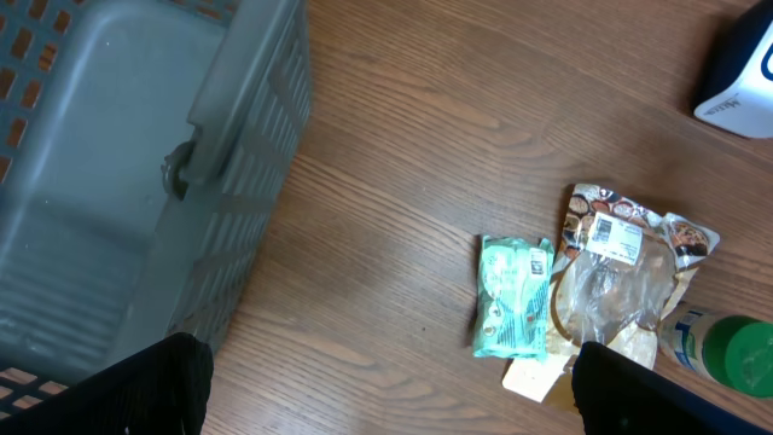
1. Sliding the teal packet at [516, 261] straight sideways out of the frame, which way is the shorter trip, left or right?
right
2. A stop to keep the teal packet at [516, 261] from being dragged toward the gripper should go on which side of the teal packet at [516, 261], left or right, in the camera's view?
left
